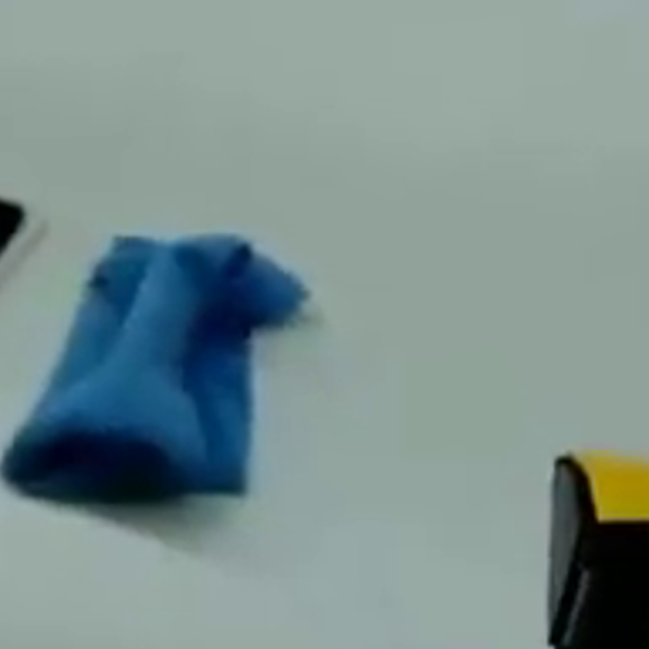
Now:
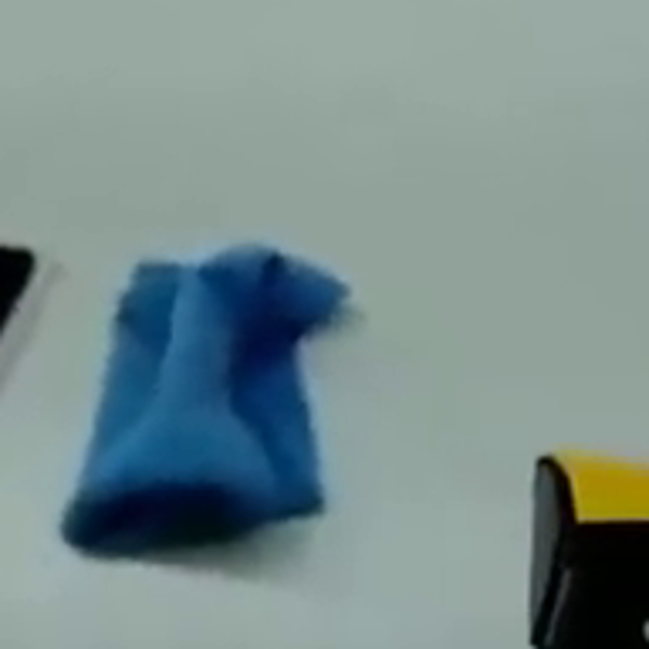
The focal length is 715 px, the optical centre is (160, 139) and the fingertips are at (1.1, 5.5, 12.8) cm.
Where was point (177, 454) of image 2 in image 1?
[122, 409]
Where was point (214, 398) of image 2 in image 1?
[166, 367]
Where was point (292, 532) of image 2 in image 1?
[217, 507]
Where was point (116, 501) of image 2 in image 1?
[57, 444]
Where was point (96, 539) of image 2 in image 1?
[32, 478]
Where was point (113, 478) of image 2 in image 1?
[59, 420]
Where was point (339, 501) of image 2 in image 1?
[265, 488]
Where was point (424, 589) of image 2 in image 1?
[332, 584]
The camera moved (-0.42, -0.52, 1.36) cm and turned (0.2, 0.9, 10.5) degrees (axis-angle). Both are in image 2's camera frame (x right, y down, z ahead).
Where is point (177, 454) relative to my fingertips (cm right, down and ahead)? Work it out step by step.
In image 1: (122, 409)
Lens distortion: too large to triangulate
Depth by eye ~ 16.5 cm
Right of the camera ~ 0.4 cm
Down from the camera ~ 7.8 cm
Offset = (right, down, depth) - fingertips = (0.4, 7.8, 16.5) - (1.1, 5.5, 12.8) = (-0.7, 2.3, 3.7) cm
Between the fingers? no
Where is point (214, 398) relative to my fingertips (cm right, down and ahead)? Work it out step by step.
In image 1: (166, 367)
Lens distortion: too large to triangulate
Depth by eye ~ 17.9 cm
Right of the camera ~ 1.4 cm
Down from the camera ~ 6.8 cm
Offset = (right, down, depth) - fingertips = (1.4, 6.8, 17.9) - (1.1, 5.5, 12.8) = (0.3, 1.3, 5.1) cm
Between the fingers? no
